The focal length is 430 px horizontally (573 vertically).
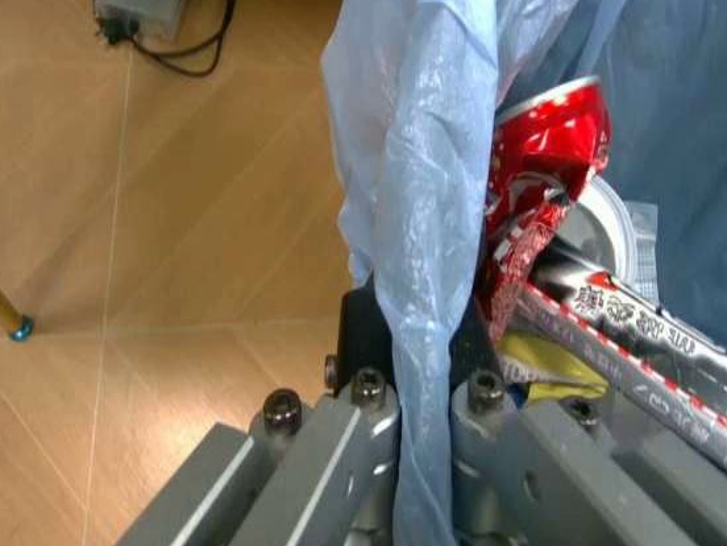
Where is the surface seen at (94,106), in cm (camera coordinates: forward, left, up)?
(80.8, 50.2, 23.3)

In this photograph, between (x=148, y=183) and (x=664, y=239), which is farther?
(x=148, y=183)

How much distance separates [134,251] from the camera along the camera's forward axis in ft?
2.446

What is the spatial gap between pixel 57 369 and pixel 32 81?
42.4 cm

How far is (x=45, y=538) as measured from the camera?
0.618 meters

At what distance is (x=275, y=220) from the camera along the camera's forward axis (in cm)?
79.4

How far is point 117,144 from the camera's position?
2.606ft

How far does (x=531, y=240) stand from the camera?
0.496 ft

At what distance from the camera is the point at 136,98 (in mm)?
823

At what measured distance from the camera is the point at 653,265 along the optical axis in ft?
0.699

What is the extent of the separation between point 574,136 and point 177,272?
0.724 m

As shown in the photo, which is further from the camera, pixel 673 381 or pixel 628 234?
pixel 628 234

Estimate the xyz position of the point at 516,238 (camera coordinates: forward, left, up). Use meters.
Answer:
(0.152, -0.055, 0.009)

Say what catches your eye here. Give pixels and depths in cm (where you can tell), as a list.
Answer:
- red-and-white wrapper (661,343): 14.6 cm
- bag wall (428,199)
- can (547,160): 13.8 cm

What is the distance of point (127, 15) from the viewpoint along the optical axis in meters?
0.832

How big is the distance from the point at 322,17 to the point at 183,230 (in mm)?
454

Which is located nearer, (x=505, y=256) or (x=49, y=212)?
(x=505, y=256)
